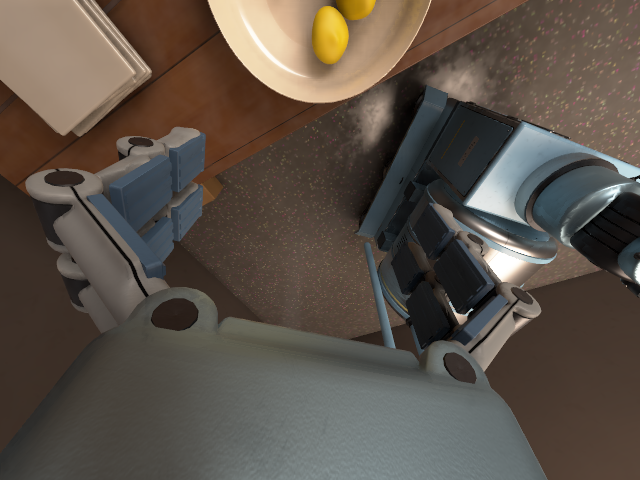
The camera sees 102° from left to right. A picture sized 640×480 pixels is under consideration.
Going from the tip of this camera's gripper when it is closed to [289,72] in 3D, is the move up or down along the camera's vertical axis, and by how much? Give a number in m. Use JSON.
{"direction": "up", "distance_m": 0.218}

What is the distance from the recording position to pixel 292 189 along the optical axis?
1352 mm

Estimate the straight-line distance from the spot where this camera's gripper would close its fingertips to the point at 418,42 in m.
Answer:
0.362

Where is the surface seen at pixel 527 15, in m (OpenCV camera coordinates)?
(0.743, -0.804, 0.929)

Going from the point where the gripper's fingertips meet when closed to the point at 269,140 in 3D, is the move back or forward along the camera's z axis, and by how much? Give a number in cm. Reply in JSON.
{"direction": "forward", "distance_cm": 29.5}

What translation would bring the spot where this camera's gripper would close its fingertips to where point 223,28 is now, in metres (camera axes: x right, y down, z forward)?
(-0.113, -0.237, 0.165)

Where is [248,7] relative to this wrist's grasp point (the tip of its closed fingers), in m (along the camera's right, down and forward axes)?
(-0.087, -0.277, 0.181)

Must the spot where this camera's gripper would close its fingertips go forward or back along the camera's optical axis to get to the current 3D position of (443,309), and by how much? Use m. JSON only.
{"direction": "back", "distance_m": 0.026}

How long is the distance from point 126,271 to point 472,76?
1.357 metres

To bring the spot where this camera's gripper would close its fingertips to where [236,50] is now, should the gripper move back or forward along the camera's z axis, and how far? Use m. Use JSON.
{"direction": "forward", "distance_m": 0.178}

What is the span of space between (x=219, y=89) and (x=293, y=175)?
913mm

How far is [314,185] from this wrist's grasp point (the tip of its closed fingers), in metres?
1.218

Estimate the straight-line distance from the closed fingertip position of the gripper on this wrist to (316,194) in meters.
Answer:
1.241

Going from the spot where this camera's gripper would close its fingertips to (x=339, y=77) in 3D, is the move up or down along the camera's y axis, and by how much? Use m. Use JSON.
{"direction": "up", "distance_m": 0.213}

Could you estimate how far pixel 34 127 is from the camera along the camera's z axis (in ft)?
1.425

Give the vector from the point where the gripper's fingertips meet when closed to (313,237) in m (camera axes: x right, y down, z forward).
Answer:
(-0.035, 0.003, 1.392)

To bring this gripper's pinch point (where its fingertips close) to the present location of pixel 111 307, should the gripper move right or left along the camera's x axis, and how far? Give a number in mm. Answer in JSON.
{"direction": "left", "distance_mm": 40}

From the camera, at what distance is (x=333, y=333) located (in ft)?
6.997

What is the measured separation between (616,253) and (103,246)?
2.433 ft

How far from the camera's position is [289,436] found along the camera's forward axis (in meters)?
0.038
